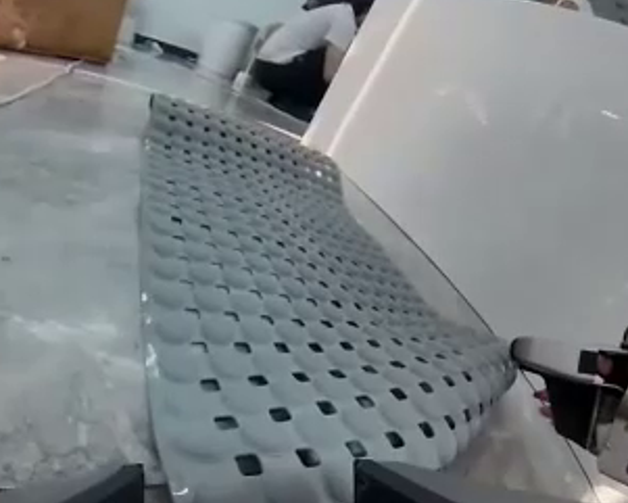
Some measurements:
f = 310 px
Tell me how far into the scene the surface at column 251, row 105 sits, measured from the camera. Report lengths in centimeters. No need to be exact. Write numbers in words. One hundred thirty-three centimetres
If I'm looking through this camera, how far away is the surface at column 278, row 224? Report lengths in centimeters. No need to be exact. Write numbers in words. Thirty-six centimetres
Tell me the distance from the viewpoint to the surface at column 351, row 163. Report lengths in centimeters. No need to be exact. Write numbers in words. Eighty-nine centimetres
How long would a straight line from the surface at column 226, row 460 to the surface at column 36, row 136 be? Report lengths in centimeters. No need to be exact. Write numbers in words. Thirty-nine centimetres
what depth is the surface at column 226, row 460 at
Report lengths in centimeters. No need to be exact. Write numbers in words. Ten centimetres
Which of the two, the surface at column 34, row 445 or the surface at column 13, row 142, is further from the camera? The surface at column 13, row 142
